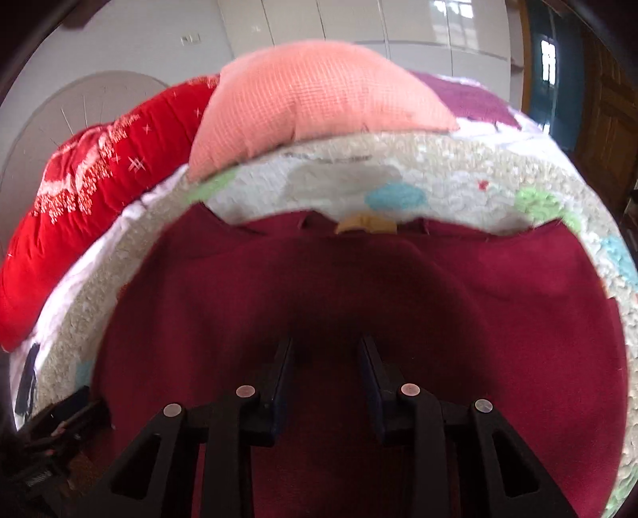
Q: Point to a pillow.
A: (314, 95)
